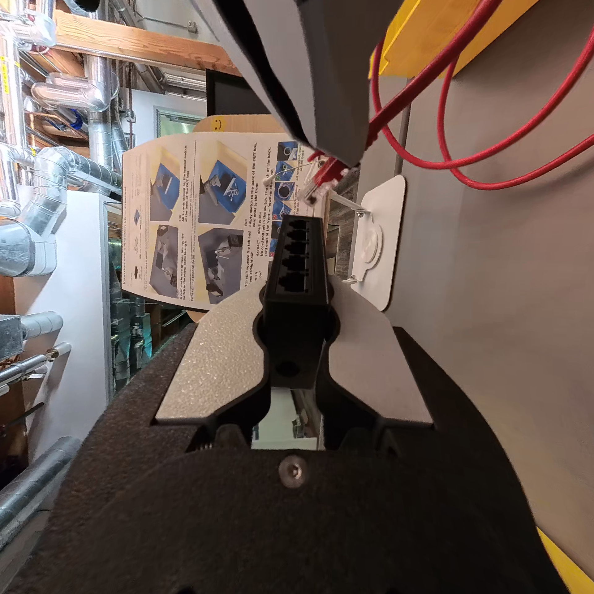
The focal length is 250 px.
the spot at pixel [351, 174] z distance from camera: 2.133m
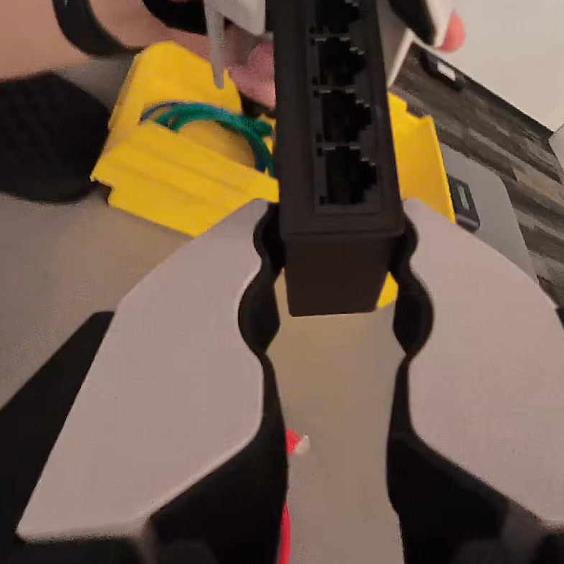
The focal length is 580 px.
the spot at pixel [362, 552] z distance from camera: 0.411m
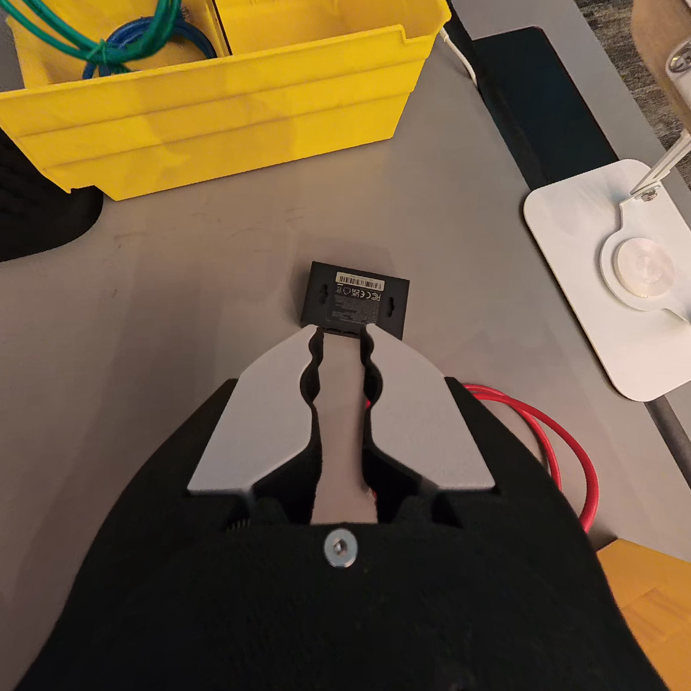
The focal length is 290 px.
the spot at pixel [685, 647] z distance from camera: 0.152m
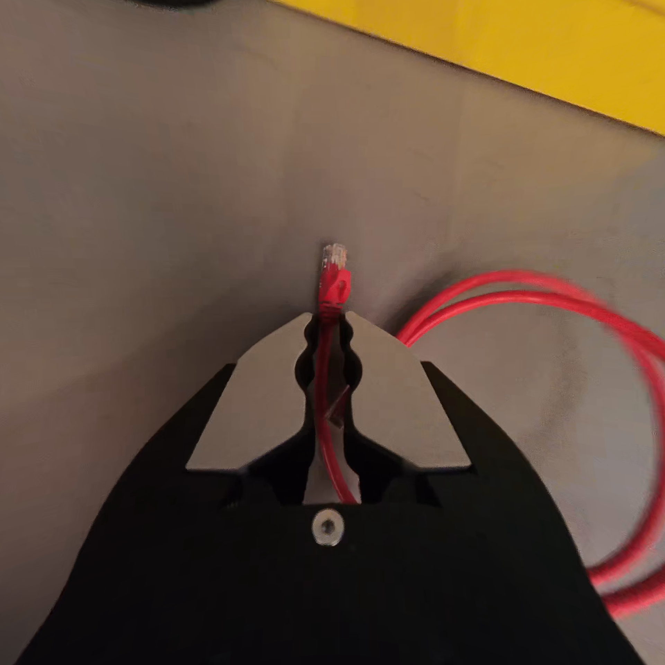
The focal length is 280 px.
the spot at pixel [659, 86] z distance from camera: 0.145m
